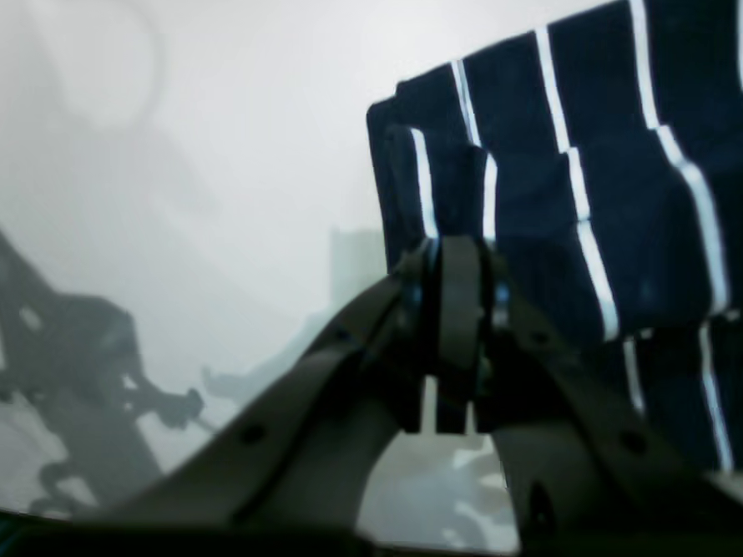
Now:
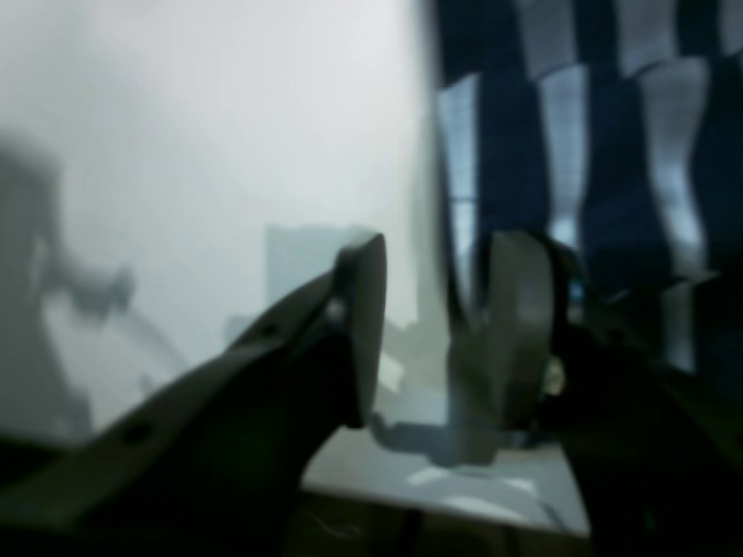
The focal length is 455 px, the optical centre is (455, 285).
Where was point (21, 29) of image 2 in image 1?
[80, 219]
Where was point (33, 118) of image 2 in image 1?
[102, 283]
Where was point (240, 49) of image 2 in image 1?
[247, 212]
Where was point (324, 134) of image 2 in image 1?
[324, 266]
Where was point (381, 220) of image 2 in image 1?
hidden
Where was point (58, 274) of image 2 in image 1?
[145, 400]
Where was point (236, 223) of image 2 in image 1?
[270, 342]
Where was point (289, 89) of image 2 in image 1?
[290, 237]
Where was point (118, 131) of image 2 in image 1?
[167, 285]
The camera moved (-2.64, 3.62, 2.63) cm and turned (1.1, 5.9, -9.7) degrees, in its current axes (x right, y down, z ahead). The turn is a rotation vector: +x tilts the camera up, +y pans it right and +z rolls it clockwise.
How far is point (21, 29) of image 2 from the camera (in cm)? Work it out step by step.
In image 1: (80, 219)
Lens distortion: too large to triangulate
Depth ≈ 16.1 cm
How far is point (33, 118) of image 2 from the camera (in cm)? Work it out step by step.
In image 1: (102, 283)
Lens distortion: too large to triangulate
Depth ≈ 16.8 cm
